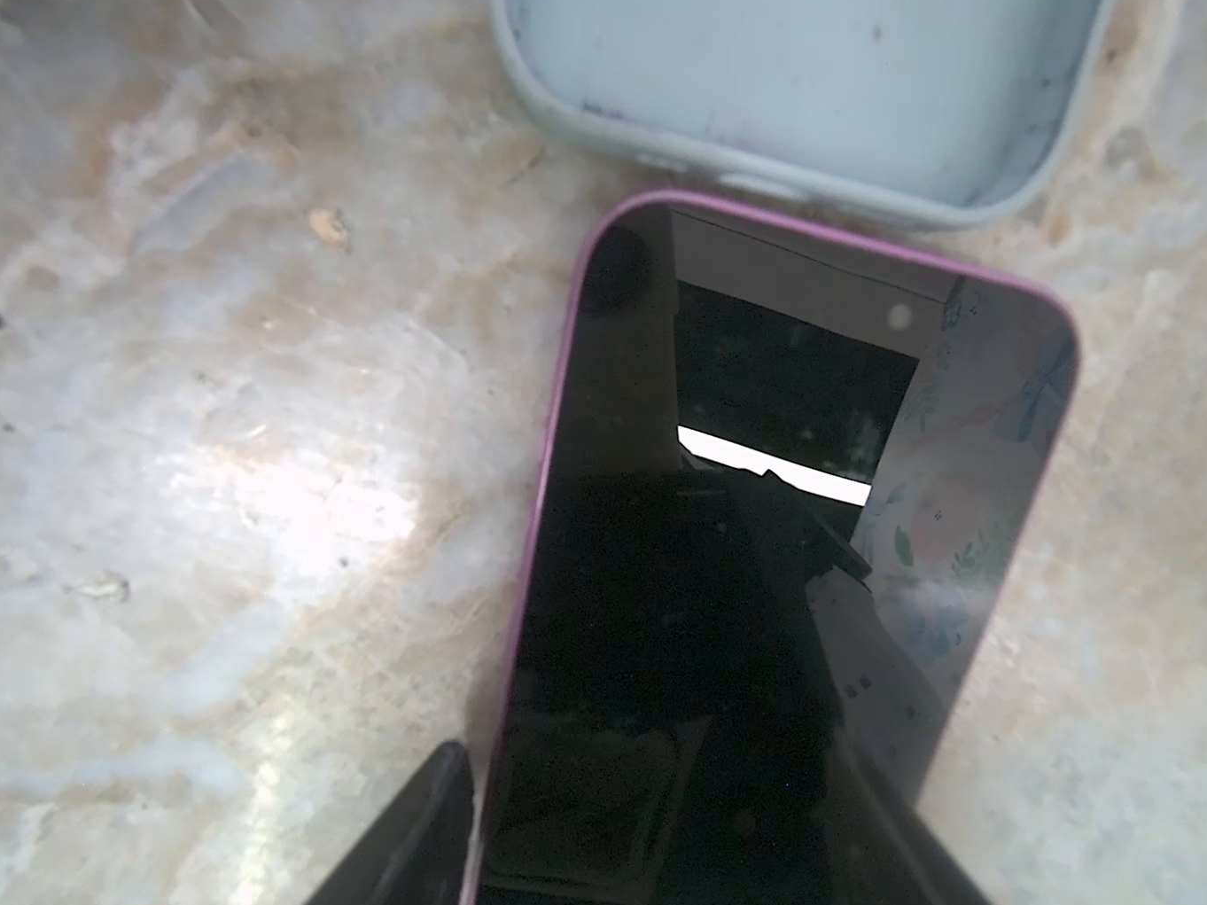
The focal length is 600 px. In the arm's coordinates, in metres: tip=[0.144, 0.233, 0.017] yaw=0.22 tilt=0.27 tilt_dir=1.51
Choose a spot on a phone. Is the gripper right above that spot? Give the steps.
Phone: pixel (812, 389)
Spot straight below the gripper: (639, 772)
Offset right in the image ≈ 0.024 m
Offset up in the image ≈ 0.057 m
Image right, in the arm's axes = (cos(yaw), sin(yaw)) = (cos(0.22), sin(0.22)) = (0.976, 0.218)
Image up, in the arm's axes = (-sin(yaw), cos(yaw)) = (-0.218, 0.976)
Move = offset right × image right + offset up × image up = 0.024 × (0.976, 0.218) + 0.057 × (-0.218, 0.976) = (0.011, 0.061) m
New position = tip + move = (0.144, 0.233) + (0.011, 0.061) = (0.155, 0.294) m
Distance to move = √(0.011² + 0.061²) = 0.062 m
Lined up (within 0.02 m)? 0.062 ≥ 0.02, so no
